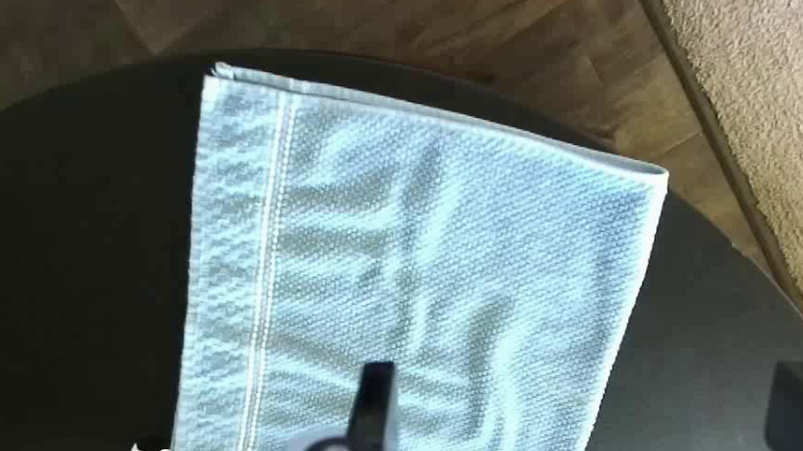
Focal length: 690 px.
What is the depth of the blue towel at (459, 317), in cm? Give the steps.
True span ≈ 34.0 cm
Edge pixels: (188, 262), (617, 350)
Span in pixels = sqrt((617 - 188)^2 + (350 - 262)^2) = 438 px
Depth = focal length * true span / span in pixels = 690 * 34.0 / 438 = 53.6 cm
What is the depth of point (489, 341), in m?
0.534
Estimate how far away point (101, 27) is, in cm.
109.3
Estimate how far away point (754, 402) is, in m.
0.540
